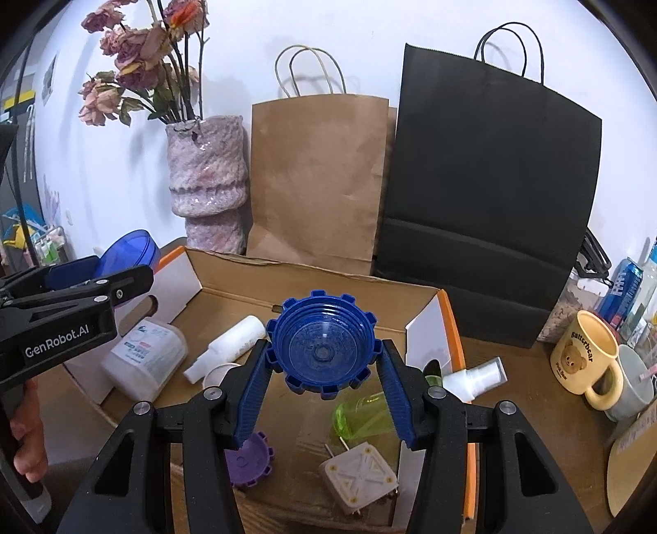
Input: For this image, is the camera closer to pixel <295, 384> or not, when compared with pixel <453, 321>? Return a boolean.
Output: True
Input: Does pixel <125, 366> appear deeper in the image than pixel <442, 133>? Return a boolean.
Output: False
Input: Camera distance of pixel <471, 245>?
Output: 0.236 meters.
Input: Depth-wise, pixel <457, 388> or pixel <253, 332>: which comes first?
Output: Pixel <457, 388>.
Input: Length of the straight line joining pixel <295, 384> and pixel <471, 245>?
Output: 0.231 meters.
